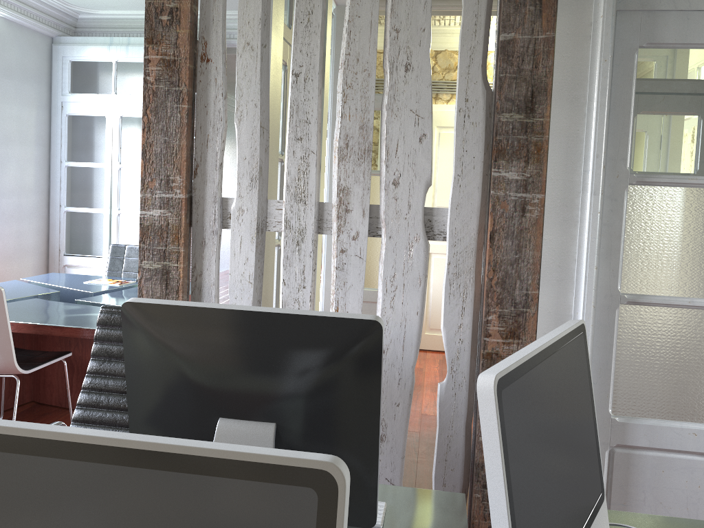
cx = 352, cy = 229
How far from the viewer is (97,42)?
5707 mm

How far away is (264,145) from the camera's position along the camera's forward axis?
225cm

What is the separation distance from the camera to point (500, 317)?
2108mm

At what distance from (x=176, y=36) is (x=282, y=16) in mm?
570

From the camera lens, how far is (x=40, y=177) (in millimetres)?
5709

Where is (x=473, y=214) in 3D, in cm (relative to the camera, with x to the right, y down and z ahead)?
(43, -5, 215)

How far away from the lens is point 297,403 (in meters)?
1.08

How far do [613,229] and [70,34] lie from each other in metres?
5.62

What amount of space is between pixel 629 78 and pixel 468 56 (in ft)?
1.78

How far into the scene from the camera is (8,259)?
534cm

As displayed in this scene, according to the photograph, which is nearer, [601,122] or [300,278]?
[601,122]

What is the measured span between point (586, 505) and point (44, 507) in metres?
0.84

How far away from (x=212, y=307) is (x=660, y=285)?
1.64m

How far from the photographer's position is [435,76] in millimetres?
5576

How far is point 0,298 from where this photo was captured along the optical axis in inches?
114

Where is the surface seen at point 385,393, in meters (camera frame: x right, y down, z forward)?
(0.12, 0.60, 2.22)

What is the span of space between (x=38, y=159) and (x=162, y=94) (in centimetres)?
408

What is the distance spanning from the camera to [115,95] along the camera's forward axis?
224 inches

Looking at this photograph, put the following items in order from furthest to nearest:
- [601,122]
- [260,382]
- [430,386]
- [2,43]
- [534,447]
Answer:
[2,43] > [430,386] > [601,122] > [260,382] > [534,447]

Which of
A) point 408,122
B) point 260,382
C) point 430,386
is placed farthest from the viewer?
point 430,386

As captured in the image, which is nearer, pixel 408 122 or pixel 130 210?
pixel 408 122

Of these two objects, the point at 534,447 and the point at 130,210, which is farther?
the point at 130,210

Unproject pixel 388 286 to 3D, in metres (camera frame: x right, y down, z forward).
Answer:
(0.13, 0.20, 2.20)
